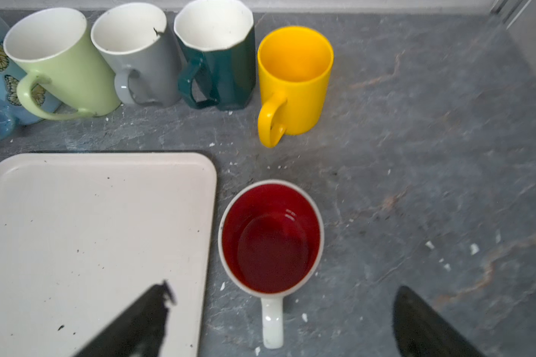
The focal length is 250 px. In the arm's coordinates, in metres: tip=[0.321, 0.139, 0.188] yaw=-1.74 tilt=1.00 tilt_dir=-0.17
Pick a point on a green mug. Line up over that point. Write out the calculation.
Green mug: at (48, 44)
Where the gripper would land: (278, 304)
Error right in the picture ≈ -0.273 m
Error up in the picture ≈ 0.254 m
Picture right, in the arm's axes = (cos(yaw), sin(yaw)) = (cos(-1.74), sin(-1.74)) = (-0.168, -0.986)
Picture up, in the arm's axes = (-sin(yaw), cos(yaw)) = (0.986, -0.168)
Move = error right × picture right + error up × picture up = -0.273 × (-0.168, -0.986) + 0.254 × (0.986, -0.168) = (0.296, 0.227) m
Goal = tip + move = (0.321, 0.139) + (0.296, 0.227) = (0.617, 0.366) m
Length of the move = √(0.296² + 0.227²) = 0.373 m
Lined up before moving (within 0.02 m)? 0.373 ≥ 0.02, so no
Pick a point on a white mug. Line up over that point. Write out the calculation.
White mug: at (271, 225)
Where the gripper would land: (278, 304)
Error right in the picture ≈ -0.008 m
Error up in the picture ≈ 0.070 m
Picture right, in the arm's axes = (cos(yaw), sin(yaw)) = (cos(-1.74), sin(-1.74)) = (-0.168, -0.986)
Picture up, in the arm's axes = (-sin(yaw), cos(yaw)) = (0.986, -0.168)
Move = error right × picture right + error up × picture up = -0.008 × (-0.168, -0.986) + 0.070 × (0.986, -0.168) = (0.070, -0.004) m
Goal = tip + move = (0.321, 0.139) + (0.070, -0.004) = (0.391, 0.135) m
Length of the move = √(0.070² + (-0.004)²) = 0.070 m
Lined up before moving (within 0.02 m)? 0.070 ≥ 0.02, so no
